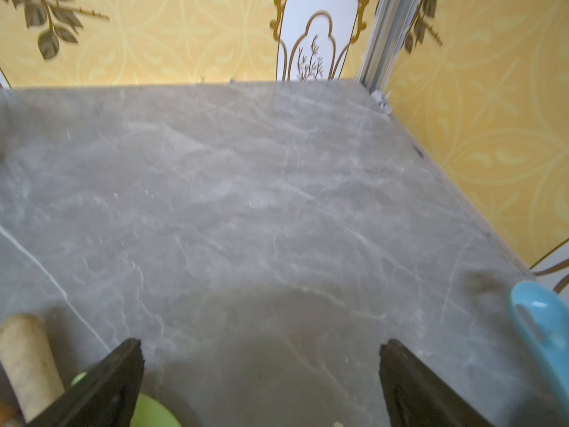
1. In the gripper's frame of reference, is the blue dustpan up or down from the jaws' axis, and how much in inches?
2.0 inches down
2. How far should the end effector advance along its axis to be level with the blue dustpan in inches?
roughly 1.5 inches
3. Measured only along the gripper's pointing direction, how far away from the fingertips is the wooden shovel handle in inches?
roughly 1.1 inches
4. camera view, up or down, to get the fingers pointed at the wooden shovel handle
down
